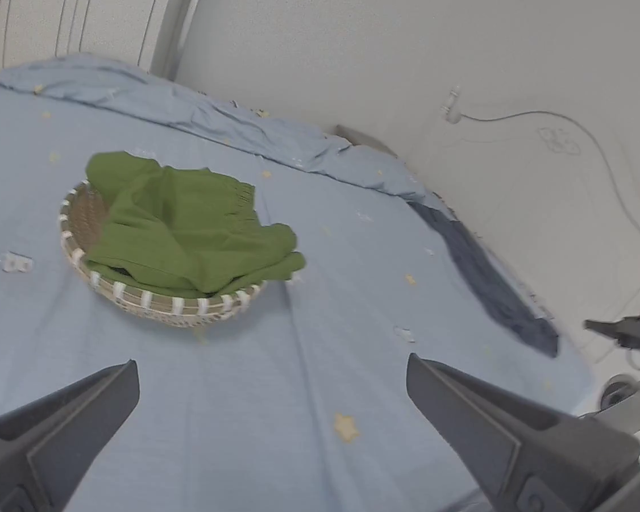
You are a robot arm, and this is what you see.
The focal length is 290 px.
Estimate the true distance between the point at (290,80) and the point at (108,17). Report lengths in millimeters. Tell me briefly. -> Somewhere around 1135 mm.
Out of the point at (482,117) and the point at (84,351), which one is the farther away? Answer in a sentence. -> The point at (482,117), it's more distant.
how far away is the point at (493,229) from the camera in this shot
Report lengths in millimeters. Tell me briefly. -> Maybe 1260 mm.
